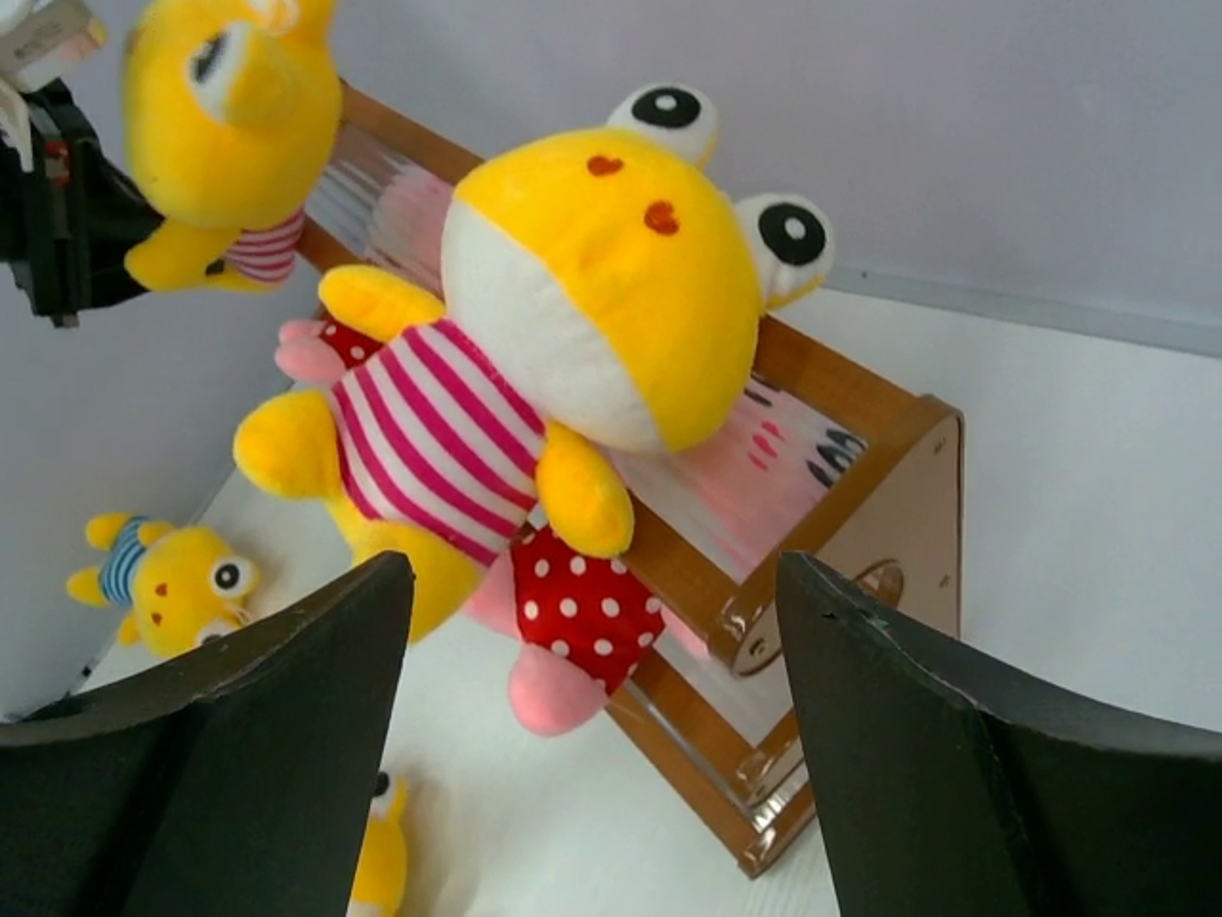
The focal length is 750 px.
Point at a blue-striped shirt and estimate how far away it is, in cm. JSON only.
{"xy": [117, 577], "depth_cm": 70.7}
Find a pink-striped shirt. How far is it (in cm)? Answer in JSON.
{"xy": [440, 440], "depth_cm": 23.4}
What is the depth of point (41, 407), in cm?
73.4
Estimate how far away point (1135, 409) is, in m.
0.493
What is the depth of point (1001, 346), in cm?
54.8
